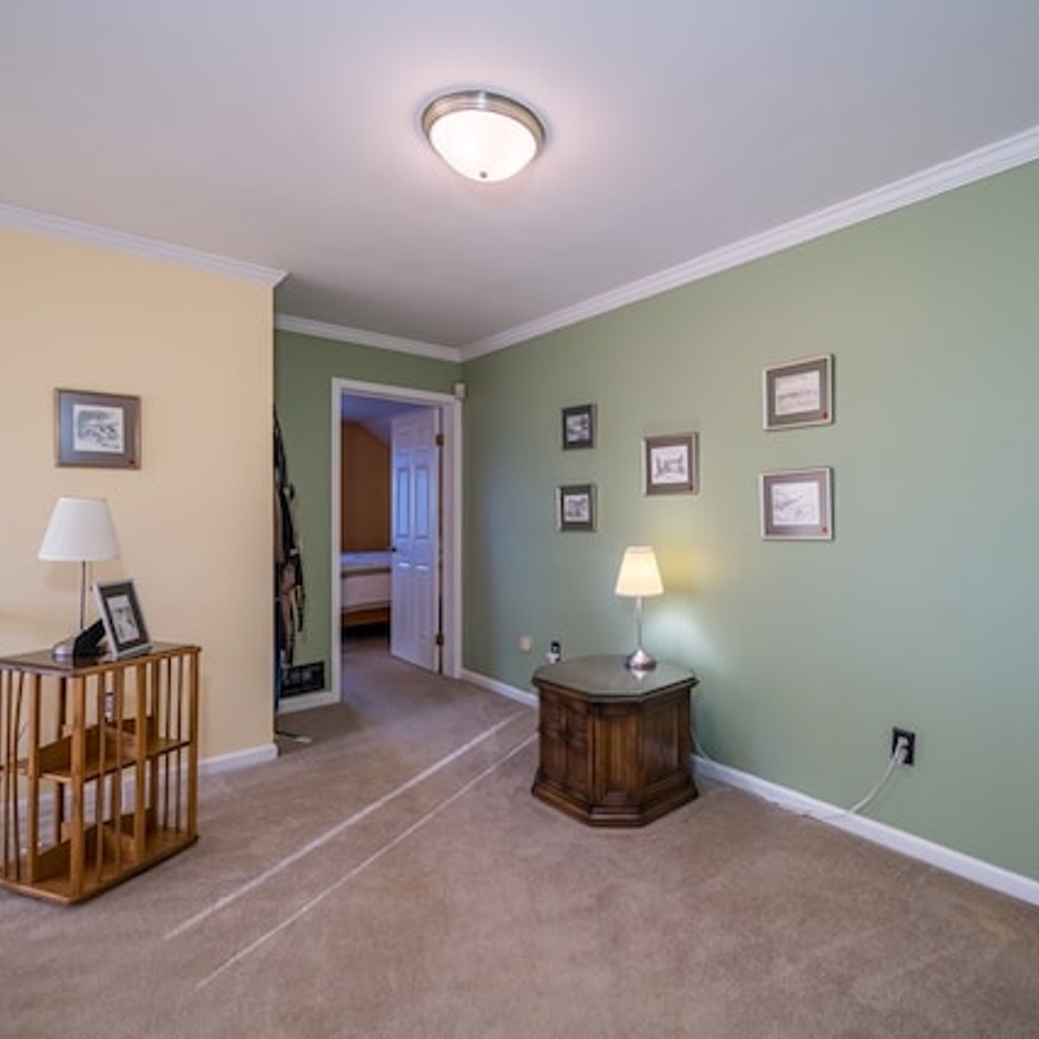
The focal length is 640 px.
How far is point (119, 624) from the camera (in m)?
2.404
